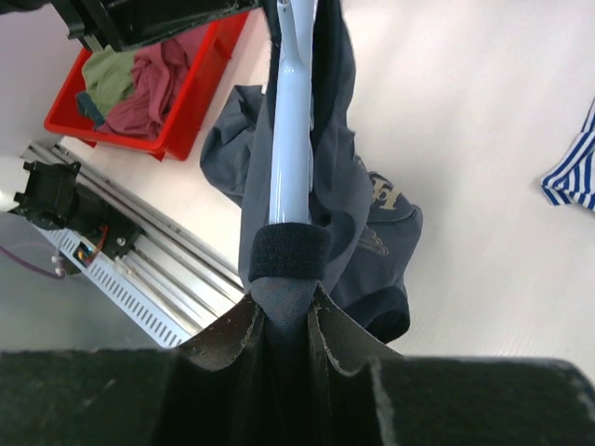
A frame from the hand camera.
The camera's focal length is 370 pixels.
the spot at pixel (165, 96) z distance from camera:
58 centimetres
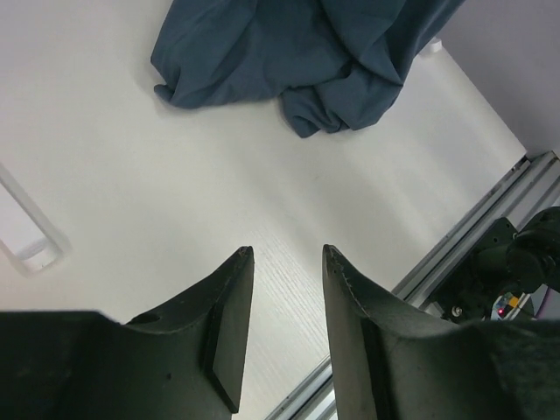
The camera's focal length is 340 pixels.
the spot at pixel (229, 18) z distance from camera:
42 centimetres
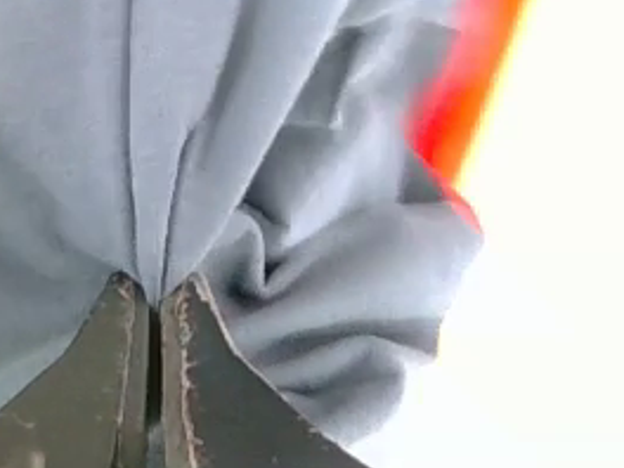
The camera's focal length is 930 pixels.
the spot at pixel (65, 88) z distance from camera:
14 centimetres
